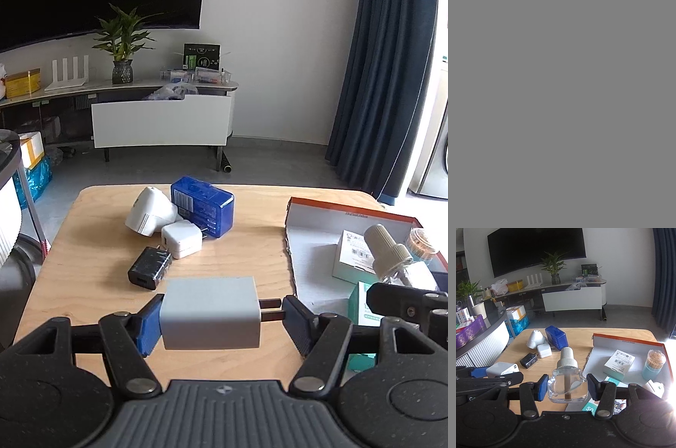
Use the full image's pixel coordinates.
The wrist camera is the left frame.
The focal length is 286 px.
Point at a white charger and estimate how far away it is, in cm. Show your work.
Location: (210, 317)
Edge pixels: (159, 314), (281, 312)
Apparent span = sqrt((281 - 159)^2 + (314 - 312)^2) = 122 px
True span: about 5.7 cm
Distance = focal length * true span / apparent span = 286 * 5.7 / 122 = 13.4 cm
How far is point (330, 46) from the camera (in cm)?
130.2
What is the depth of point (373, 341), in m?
0.083
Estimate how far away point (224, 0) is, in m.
1.107
